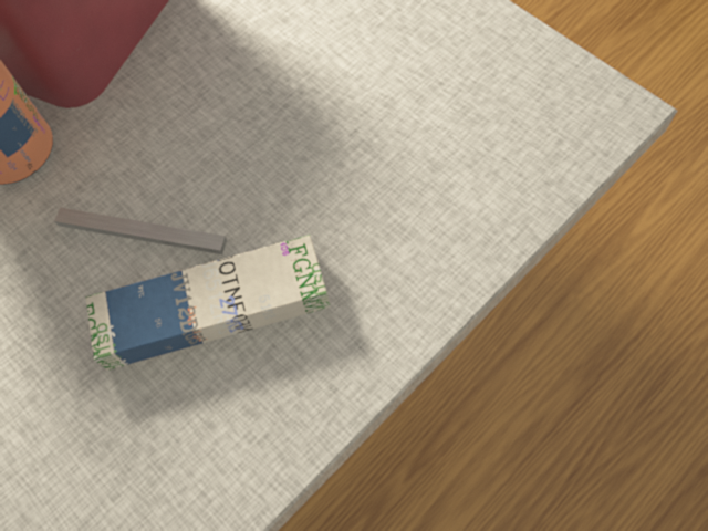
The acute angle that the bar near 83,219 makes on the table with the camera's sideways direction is 12 deg.
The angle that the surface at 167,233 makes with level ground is 0 deg.
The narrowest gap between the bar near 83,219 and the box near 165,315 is 16 mm.
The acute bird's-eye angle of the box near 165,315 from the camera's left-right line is 16 deg.
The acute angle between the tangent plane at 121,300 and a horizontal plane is 0 deg.
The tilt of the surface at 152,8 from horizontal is 90 deg.
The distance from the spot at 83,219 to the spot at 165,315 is 113 mm.
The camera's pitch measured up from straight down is 25 deg.
